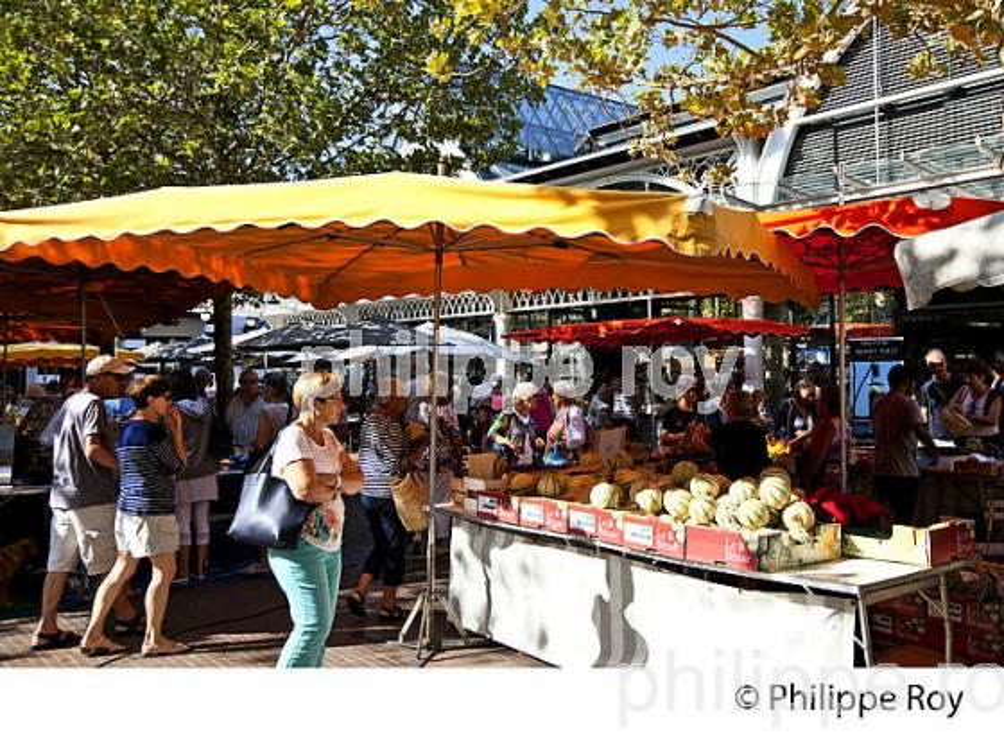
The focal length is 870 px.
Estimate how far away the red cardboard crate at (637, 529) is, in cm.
453.5
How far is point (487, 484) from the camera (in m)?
5.652
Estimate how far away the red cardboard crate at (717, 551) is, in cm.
412.5
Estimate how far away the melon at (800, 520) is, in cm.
416.8
